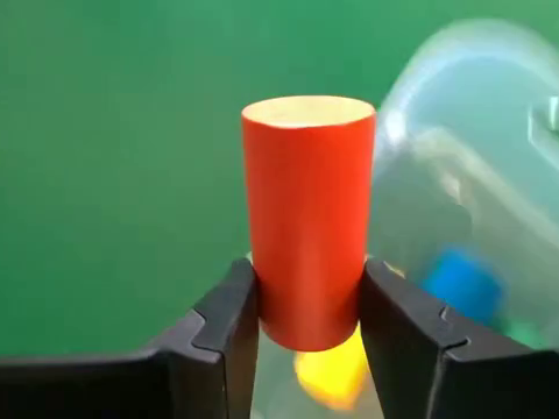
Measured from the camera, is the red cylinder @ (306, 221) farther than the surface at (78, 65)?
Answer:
no
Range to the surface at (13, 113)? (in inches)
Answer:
10 in
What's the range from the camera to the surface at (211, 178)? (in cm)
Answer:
22 cm
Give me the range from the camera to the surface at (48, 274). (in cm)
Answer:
24 cm
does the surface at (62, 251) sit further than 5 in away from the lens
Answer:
yes
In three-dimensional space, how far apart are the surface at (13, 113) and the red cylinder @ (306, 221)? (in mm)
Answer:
247 mm
